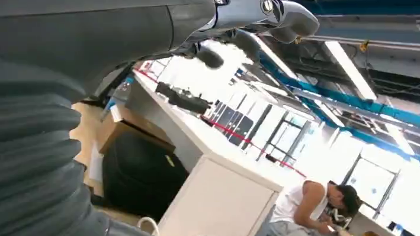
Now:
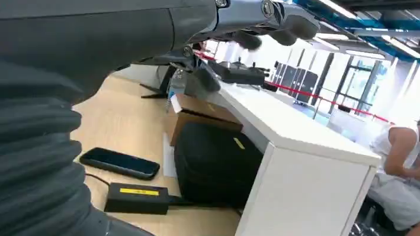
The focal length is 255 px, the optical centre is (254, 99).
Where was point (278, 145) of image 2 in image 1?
[209, 158]
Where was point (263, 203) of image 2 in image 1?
[186, 203]
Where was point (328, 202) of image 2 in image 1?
[237, 214]
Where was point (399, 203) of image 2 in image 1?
out of view
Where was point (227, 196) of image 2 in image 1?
[147, 203]
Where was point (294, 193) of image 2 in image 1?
[212, 200]
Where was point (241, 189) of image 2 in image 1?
[163, 201]
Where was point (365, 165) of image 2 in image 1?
[270, 190]
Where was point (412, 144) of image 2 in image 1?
[320, 198]
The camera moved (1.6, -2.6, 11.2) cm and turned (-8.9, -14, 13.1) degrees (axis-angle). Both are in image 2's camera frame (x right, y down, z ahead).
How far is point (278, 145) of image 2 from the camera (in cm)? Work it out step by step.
Same point in image 1: (209, 158)
Lens distortion: small
With the camera's turn undone = (209, 158) rotated by (8.9, 14, -13.1) degrees = (281, 119)
Shift in y = 119 - 145 = -26 px
Pixels from centre = 119 - 99 = 20 px
Depth = (focal length * move down - pixels from centre * move ahead) / shift = (255 * (-2.6) - 20 * 11.2) / (-26) = (-663 - 224) / (-26) = -887 / (-26) = 34.1 cm
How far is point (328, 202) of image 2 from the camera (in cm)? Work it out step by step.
Same point in image 1: (237, 214)
Lens distortion: small
With the camera's turn undone = (237, 214) rotated by (8.9, 14, -13.1) degrees = (320, 165)
Shift in y = 165 - 202 = -37 px
Pixels from centre = 165 - 99 = 66 px
Depth = (focal length * move down - pixels from centre * move ahead) / shift = (255 * (-2.6) - 66 * 11.2) / (-37) = (-663 - 739.2) / (-37) = -1402.2 / (-37) = 37.9 cm
